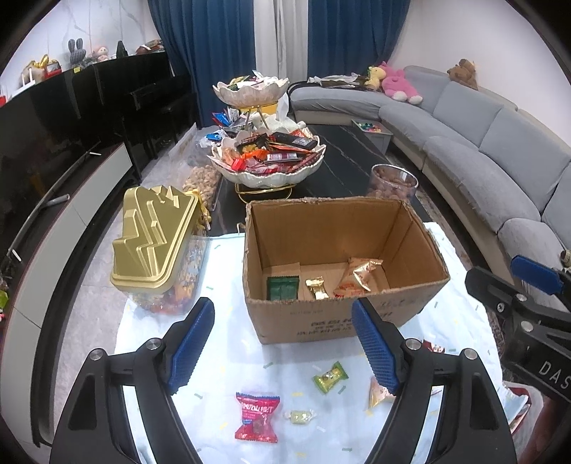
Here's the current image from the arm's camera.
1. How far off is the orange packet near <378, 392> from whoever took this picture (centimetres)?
22.5 centimetres
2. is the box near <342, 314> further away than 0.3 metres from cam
no
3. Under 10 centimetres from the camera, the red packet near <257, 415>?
no
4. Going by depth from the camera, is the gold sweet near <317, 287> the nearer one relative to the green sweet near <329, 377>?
no
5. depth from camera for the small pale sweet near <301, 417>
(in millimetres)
224 millimetres
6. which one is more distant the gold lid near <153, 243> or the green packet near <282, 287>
the green packet
